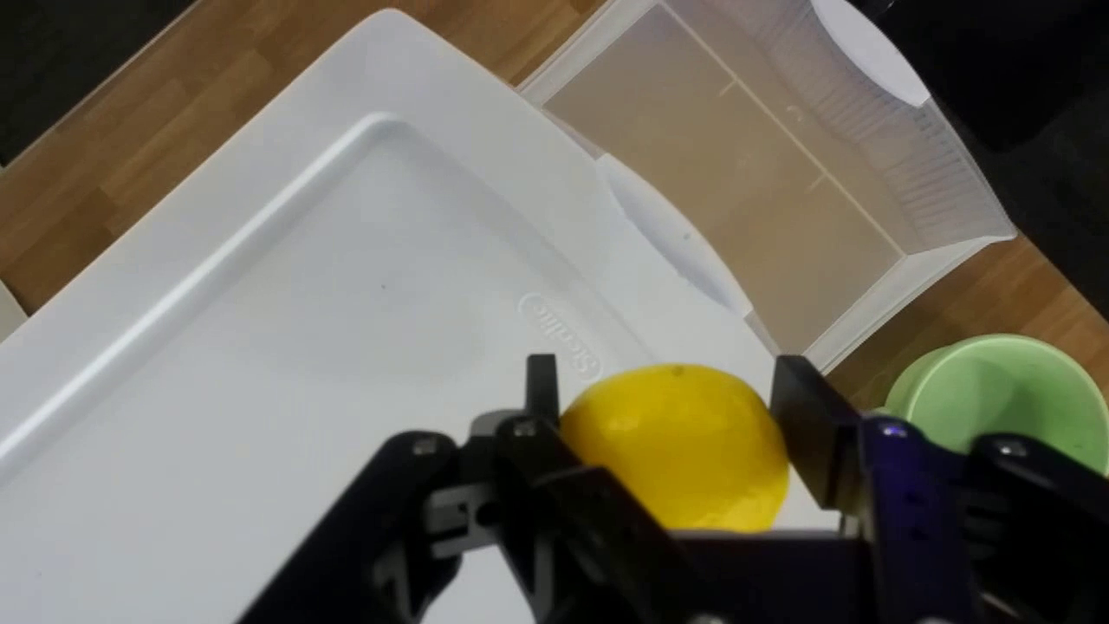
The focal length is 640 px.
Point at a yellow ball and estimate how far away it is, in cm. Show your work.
Location: (671, 423)
Opposite edges: (609, 378), (776, 512)
Apparent size = √((776 − 609)² + (512 − 378)²) = 214 px
Physical size ≈ 5.1 cm
Depth = focal length × physical size / apparent size = 640 × 5.1 / 214 = 15.3 cm
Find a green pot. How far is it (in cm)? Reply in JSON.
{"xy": [995, 384], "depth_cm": 53.5}
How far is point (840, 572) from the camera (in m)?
0.089
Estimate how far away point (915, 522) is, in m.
0.090
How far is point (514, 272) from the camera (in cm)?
23.2
